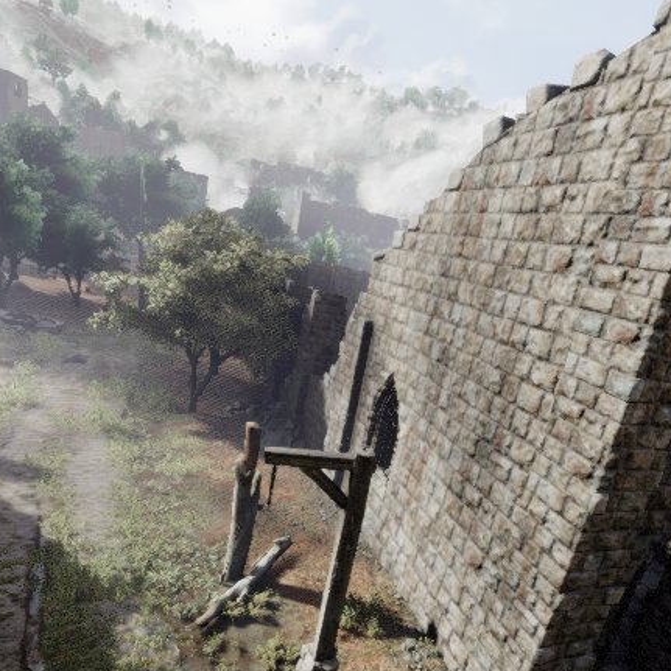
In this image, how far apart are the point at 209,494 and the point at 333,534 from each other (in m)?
4.07

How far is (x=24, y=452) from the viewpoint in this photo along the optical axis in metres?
15.4

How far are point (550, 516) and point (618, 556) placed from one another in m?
1.22

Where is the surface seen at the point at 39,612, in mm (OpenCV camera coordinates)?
(-5492, 5254, 9563)

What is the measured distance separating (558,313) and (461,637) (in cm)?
646

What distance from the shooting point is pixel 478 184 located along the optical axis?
10727 millimetres

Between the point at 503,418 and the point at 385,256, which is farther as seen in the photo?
the point at 385,256

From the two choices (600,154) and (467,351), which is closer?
(600,154)

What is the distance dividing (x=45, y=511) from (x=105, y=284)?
9.32m

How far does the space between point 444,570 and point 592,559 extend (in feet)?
12.9

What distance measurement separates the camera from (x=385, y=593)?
37.0 ft

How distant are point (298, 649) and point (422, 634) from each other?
2848 mm

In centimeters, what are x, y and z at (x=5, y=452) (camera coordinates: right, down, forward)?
(-964, 359, 1583)

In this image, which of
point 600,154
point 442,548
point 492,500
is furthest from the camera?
point 442,548

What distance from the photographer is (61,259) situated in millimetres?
39906

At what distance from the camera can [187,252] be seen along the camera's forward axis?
2055 cm

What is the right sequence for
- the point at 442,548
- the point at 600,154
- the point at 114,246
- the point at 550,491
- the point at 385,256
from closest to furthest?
the point at 550,491
the point at 600,154
the point at 442,548
the point at 385,256
the point at 114,246

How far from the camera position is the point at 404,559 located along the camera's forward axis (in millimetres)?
11501

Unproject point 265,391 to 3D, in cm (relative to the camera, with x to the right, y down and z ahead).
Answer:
(-364, 319, 2761)

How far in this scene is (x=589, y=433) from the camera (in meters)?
6.57

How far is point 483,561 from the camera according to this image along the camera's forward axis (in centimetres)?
866

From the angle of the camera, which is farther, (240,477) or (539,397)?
(240,477)

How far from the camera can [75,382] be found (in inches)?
926
